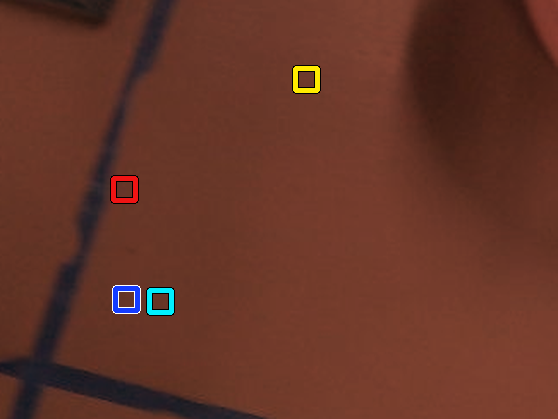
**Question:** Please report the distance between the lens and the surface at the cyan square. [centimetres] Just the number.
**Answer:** 32.8

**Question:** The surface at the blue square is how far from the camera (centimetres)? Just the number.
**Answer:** 32.7

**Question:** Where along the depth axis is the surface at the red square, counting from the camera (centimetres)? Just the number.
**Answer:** 32.9

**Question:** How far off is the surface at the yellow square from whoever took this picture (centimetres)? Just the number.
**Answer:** 33.8

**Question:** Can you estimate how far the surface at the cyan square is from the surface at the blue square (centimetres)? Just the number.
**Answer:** 1.4

